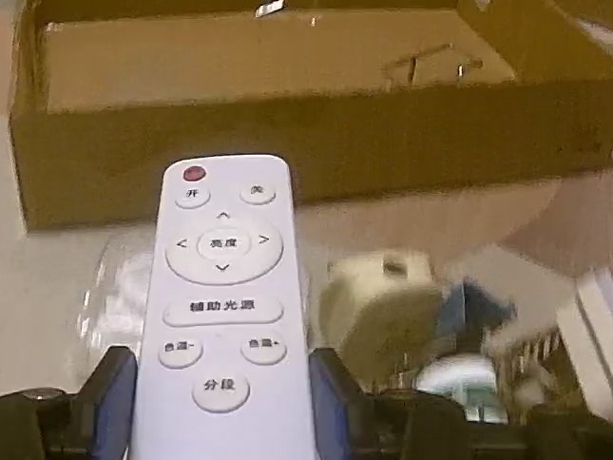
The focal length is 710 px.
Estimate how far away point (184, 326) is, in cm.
14.7
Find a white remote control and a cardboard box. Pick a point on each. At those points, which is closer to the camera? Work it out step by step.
White remote control: at (224, 444), depth ≈ 12.4 cm
Cardboard box: at (377, 62), depth ≈ 46.8 cm
Comparison: 12.4 < 46.8
Closer: white remote control
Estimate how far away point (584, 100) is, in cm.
34.9
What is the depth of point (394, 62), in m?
0.472
